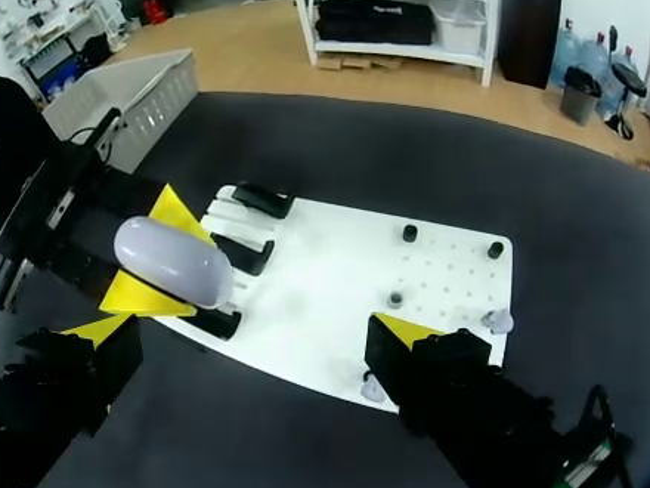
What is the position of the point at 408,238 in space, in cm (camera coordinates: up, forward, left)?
(0.3, 26.0, -7.1)

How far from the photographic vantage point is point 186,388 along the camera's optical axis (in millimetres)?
220

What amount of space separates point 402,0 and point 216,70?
143.9 cm

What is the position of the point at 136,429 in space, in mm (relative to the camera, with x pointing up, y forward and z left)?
(-168, 199, 149)

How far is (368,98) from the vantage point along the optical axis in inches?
61.31

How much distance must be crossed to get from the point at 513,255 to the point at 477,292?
0.185 ft

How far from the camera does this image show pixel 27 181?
0.109 metres

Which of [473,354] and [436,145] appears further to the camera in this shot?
[436,145]

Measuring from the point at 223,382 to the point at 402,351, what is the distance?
180 mm

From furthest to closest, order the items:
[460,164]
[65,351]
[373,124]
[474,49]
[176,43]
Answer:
[176,43], [474,49], [373,124], [460,164], [65,351]

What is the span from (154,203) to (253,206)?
0.154 m

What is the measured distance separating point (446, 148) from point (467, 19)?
1.653 metres

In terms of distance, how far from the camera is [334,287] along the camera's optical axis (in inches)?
9.85

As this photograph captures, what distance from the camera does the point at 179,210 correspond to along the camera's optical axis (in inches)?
5.43

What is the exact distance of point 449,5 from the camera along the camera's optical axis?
4.560 ft

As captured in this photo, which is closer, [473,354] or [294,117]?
[473,354]

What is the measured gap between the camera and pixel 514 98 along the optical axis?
1453 millimetres

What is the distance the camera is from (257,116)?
0.390 m

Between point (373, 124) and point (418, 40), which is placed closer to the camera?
point (373, 124)

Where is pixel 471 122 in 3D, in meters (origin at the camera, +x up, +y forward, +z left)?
(0.142, 0.339, -0.190)

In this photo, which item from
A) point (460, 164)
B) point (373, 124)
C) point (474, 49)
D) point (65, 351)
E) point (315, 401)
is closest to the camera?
point (65, 351)

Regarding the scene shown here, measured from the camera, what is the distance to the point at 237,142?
0.366 metres

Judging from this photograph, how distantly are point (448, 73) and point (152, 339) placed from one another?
200.4 cm
